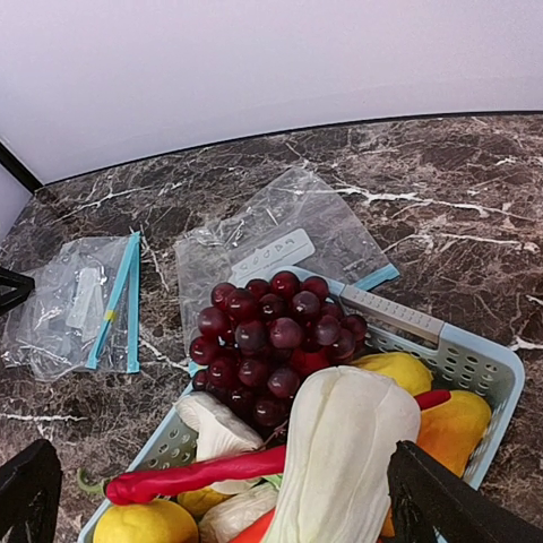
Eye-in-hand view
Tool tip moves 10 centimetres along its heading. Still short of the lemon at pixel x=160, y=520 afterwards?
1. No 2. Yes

1. No

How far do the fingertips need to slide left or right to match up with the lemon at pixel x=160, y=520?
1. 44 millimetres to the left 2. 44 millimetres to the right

1. 44 millimetres to the left

